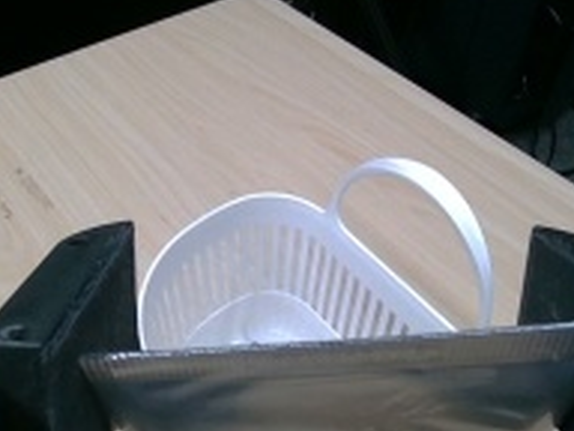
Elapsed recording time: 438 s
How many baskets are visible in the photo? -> One basket
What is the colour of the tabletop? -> Light wood brown
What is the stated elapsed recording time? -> The elapsed recording time is 438 s.
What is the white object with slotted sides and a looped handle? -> It is a basket.
Compute the depth of the basket @ <291, 270> in camera coordinates. Use inches. -> 13.6 inches
